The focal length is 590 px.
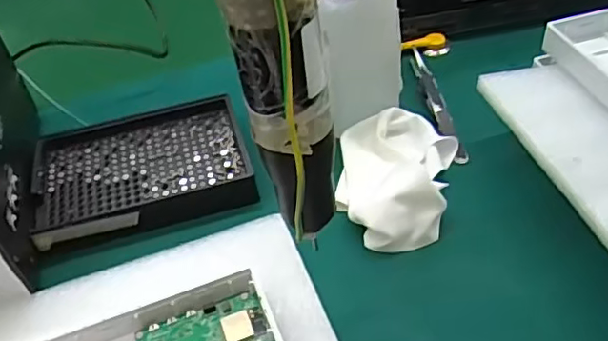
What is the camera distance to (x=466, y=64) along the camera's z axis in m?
0.476

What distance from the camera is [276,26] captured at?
0.189 metres

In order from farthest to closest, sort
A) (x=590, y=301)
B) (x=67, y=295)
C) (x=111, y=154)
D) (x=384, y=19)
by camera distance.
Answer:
(x=111, y=154) > (x=384, y=19) > (x=67, y=295) > (x=590, y=301)

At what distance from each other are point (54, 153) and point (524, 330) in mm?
316

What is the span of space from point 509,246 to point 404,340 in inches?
3.24

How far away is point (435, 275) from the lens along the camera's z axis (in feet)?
1.077

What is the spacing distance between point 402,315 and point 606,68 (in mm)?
214

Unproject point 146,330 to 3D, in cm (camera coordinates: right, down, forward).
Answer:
(-8.0, 8.1, 30.1)

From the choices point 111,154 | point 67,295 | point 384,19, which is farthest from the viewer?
point 111,154

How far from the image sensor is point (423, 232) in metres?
0.344

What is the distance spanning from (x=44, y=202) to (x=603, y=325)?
0.327 meters

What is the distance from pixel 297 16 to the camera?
0.623 feet

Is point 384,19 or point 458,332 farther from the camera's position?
point 384,19

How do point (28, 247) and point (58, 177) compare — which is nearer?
point (28, 247)

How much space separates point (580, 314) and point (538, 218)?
6.8 cm

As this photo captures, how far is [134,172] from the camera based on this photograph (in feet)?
1.284

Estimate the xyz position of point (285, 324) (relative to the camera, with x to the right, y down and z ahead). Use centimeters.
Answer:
(-1.0, 7.9, 30.4)

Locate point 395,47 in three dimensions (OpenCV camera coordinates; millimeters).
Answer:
(59, -79, 382)

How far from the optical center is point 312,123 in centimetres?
22.5

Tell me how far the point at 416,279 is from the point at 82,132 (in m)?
0.251

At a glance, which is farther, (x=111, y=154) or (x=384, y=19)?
(x=111, y=154)

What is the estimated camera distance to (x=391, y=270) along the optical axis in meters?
0.335

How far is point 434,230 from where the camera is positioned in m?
0.346
